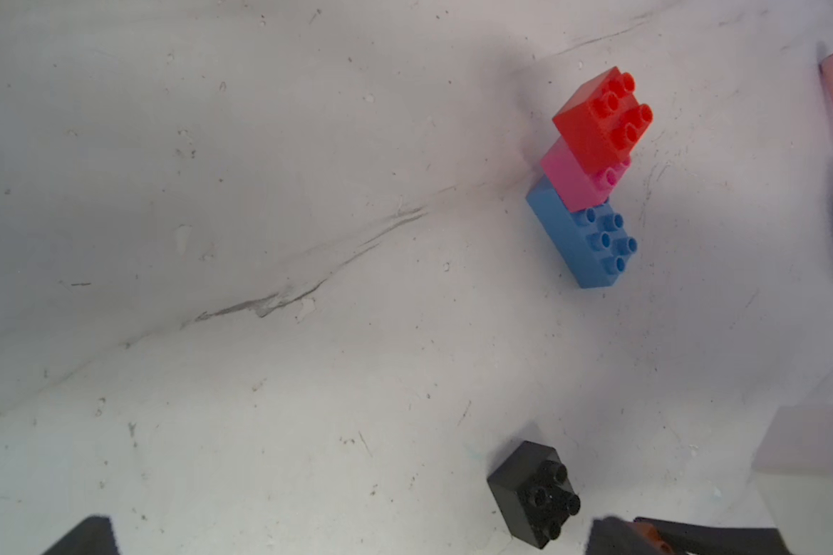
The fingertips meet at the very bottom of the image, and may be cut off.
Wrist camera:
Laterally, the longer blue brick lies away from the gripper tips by 0.13 m right.
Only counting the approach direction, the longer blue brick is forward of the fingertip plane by 0.17 m.
